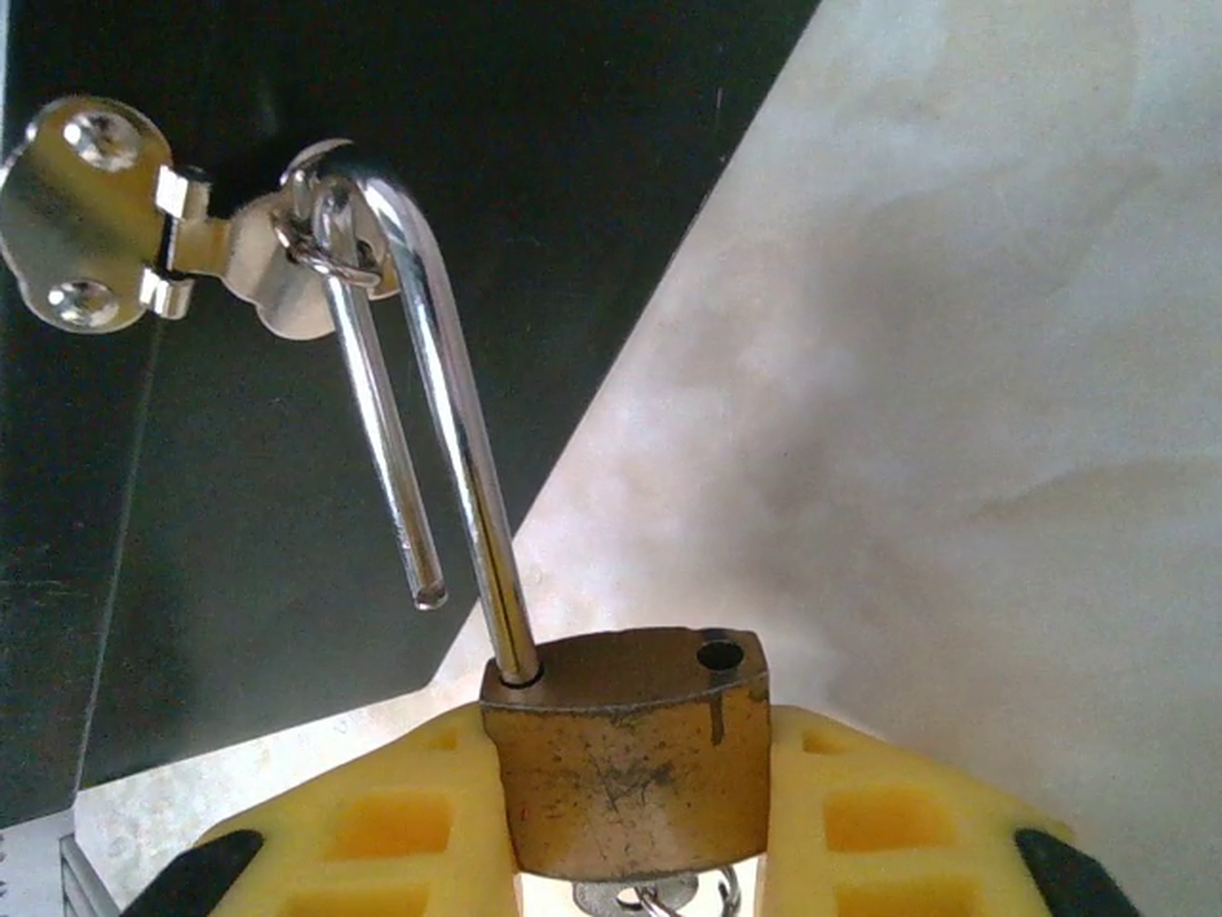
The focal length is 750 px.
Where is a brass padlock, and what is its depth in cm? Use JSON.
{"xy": [634, 749], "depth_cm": 7.9}
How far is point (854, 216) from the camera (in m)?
0.098
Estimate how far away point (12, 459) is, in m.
0.087
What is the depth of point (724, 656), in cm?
9.1
